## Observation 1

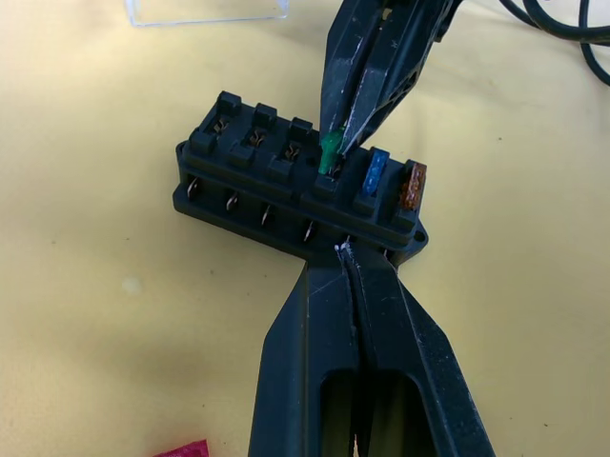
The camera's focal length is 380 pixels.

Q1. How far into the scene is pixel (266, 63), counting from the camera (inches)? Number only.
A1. 8.2

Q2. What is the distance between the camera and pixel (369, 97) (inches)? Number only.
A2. 5.0

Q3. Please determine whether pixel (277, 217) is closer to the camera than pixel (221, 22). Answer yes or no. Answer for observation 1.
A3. Yes.

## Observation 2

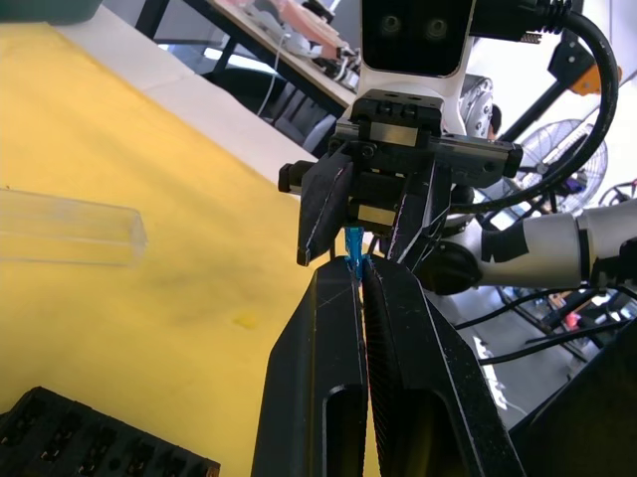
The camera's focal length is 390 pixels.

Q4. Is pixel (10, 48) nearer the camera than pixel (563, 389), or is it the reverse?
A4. pixel (563, 389)

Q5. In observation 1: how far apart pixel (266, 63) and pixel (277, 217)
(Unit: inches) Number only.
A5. 4.2

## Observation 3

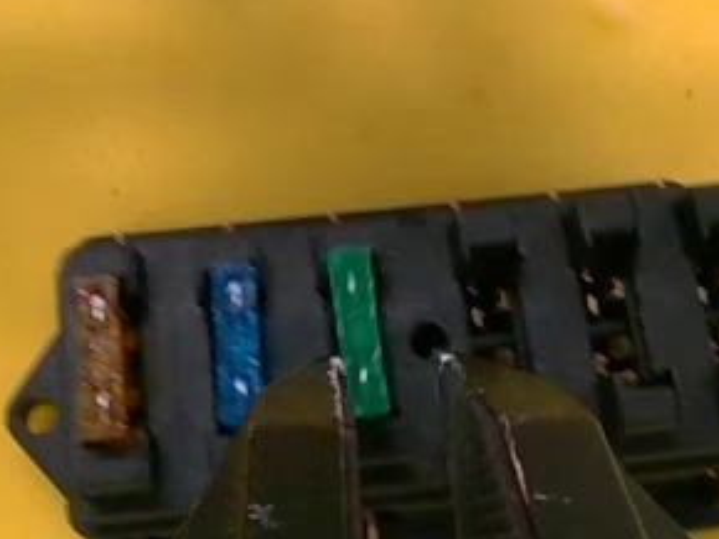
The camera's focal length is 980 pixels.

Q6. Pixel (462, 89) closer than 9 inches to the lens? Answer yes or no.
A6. Yes.

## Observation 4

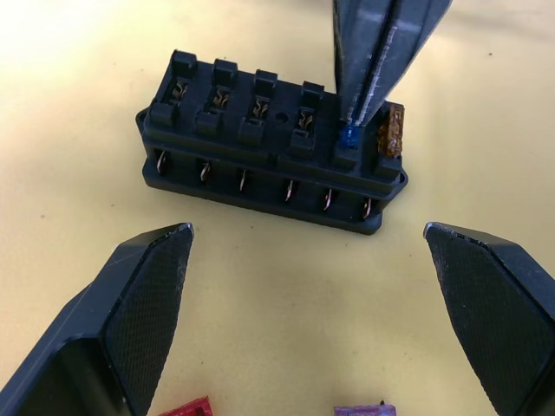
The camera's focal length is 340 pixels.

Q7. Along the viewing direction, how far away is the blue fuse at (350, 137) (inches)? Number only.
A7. 4.4

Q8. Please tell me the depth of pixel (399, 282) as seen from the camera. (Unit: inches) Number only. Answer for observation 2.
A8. 3.1

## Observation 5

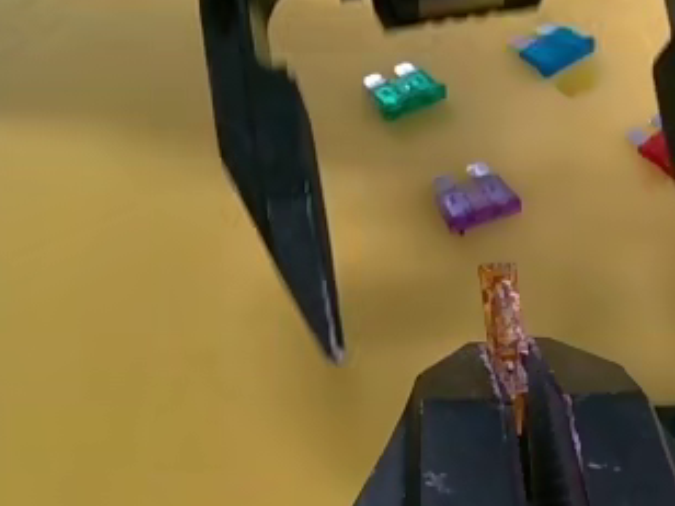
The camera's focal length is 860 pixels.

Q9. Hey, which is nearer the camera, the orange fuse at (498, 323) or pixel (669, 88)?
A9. orange fuse at (498, 323)

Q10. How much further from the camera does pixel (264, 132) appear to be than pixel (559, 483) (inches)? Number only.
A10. 3.6

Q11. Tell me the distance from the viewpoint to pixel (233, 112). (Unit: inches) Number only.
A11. 6.4

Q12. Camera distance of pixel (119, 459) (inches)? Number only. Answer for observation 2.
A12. 6.4

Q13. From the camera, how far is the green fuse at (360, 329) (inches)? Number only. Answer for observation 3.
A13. 4.8

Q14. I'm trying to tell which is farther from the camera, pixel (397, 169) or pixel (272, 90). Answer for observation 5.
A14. pixel (397, 169)

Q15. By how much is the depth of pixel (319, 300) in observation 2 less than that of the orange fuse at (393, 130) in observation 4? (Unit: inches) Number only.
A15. 1.7

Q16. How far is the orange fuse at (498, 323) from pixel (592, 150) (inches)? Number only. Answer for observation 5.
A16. 5.3

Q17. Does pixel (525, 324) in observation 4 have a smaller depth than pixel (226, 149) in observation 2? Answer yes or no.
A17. Yes.

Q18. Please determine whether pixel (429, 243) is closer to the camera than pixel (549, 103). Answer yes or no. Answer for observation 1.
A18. Yes.

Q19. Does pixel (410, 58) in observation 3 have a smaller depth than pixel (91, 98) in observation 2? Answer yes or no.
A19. Yes.

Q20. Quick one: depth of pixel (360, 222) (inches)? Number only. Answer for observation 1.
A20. 5.4

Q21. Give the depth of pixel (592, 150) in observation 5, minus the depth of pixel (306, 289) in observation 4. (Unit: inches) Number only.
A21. 3.9

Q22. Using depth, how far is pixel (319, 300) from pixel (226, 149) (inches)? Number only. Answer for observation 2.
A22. 18.9

